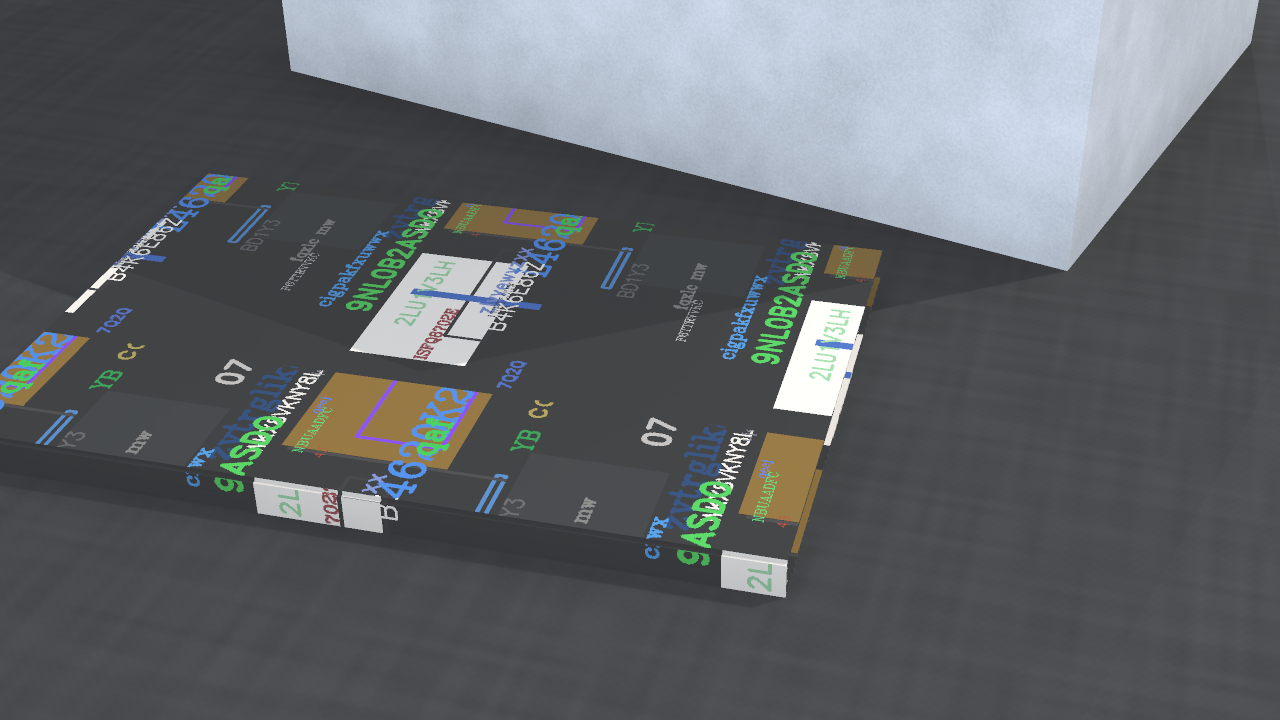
Can you measure the spot at pixel (1030,141) to the spot at pixel (1269,0)?
[A] 34 millimetres
[B] 128 millimetres
[C] 250 millimetres
[D] 66 millimetres
=> C
What's the depth of the spot at pixel (1269,0) in this frame?
[A] 462 millimetres
[B] 702 millimetres
=> B
Distance of the spot at pixel (820,585) relative to the spot at pixel (926,104)?
[A] 179 millimetres
[B] 98 millimetres
[C] 54 millimetres
=> A
Please identify which of the spot at pixel (820,585) and the spot at pixel (982,211) is nearest the camera.
[A] the spot at pixel (820,585)
[B] the spot at pixel (982,211)
=> A
Please report the distance between the lens and the spot at pixel (1267,367).
[A] 273 millimetres
[B] 1465 millimetres
[C] 478 millimetres
[D] 837 millimetres
=> C
Give me the depth of the spot at pixel (714,263).
[A] 509 millimetres
[B] 311 millimetres
=> A
